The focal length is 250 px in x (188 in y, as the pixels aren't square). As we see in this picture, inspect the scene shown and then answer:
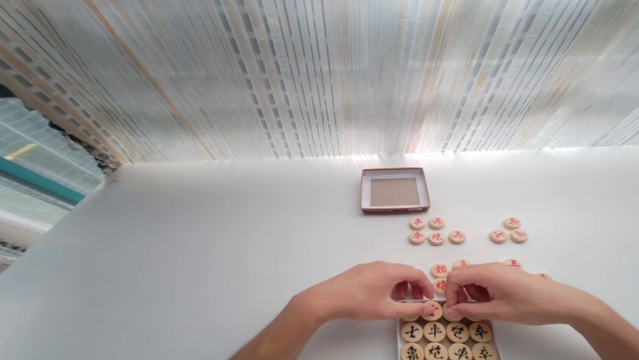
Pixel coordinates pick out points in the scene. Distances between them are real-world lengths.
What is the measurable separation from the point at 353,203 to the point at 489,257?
9.50 inches

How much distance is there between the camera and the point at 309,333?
0.241m

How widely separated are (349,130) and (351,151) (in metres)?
0.075

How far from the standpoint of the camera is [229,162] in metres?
0.635

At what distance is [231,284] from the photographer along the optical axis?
401mm

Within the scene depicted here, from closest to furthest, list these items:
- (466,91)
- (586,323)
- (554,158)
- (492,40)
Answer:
(586,323) < (492,40) < (466,91) < (554,158)

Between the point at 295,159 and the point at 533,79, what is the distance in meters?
0.480

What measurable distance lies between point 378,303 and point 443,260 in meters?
0.139

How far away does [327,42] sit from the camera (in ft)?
1.157

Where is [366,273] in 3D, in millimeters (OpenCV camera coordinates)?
(52, 138, 265)

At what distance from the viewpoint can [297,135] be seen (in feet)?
1.762

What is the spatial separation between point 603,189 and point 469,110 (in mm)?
310

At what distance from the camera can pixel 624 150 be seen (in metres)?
0.402

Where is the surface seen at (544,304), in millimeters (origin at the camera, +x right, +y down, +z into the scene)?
(207, 154, 177)

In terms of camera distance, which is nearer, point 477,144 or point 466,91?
point 466,91

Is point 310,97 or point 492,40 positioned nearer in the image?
point 492,40

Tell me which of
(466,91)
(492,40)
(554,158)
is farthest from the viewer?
(554,158)

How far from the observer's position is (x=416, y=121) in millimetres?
446

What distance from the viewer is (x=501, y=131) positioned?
432mm

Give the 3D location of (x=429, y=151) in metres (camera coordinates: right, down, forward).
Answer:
(0.241, -0.086, 0.518)

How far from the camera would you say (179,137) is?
1.975 ft

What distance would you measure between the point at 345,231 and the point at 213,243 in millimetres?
205
